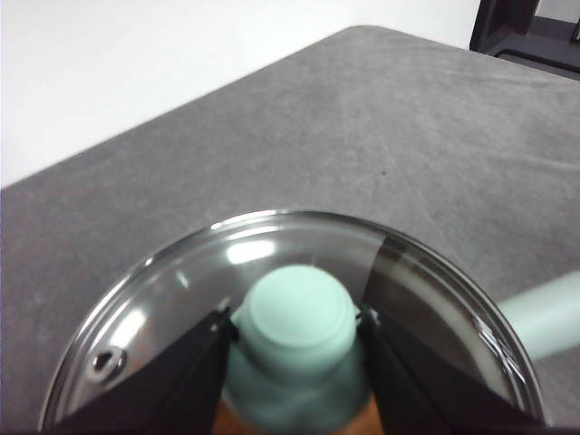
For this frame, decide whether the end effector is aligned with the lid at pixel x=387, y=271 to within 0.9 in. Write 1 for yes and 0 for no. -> 0
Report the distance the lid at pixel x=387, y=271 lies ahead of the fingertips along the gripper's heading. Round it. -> 2 in.
